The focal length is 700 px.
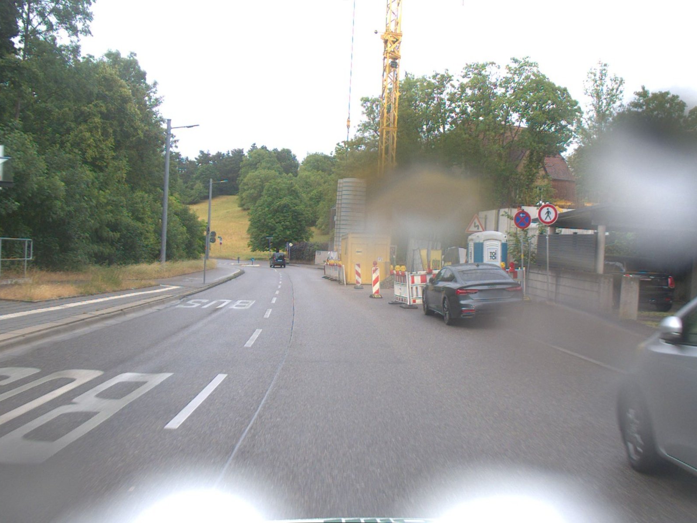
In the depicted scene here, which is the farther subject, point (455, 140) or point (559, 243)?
point (455, 140)

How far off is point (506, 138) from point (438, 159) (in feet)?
23.5

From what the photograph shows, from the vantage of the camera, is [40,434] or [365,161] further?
[365,161]

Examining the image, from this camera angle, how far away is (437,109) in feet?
190

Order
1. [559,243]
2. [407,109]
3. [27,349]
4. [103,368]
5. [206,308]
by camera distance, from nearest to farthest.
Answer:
1. [103,368]
2. [27,349]
3. [206,308]
4. [559,243]
5. [407,109]

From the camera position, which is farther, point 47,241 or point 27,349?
point 47,241

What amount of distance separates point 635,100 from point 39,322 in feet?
199

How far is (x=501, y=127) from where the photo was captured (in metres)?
62.1

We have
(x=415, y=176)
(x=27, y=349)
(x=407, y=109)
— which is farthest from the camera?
(x=415, y=176)

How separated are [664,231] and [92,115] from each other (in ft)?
93.6

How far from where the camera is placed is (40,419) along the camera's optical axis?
6378mm

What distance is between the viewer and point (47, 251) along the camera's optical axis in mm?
29360

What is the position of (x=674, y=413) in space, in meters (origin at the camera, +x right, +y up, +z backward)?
(2.21, -0.98, -4.80)

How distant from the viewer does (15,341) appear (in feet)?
34.6

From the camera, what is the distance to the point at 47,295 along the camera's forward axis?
697 inches

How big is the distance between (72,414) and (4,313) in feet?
27.3

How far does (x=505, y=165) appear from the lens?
5710 cm

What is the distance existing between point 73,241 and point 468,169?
38.0 meters

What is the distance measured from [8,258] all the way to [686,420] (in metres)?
25.7

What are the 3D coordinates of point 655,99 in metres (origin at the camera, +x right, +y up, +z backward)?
(28.56, 14.34, -65.49)

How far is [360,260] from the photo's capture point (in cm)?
4101

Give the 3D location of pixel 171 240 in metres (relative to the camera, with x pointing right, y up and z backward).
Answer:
(-12.66, 1.45, -50.33)

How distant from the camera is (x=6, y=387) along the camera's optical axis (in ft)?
25.2
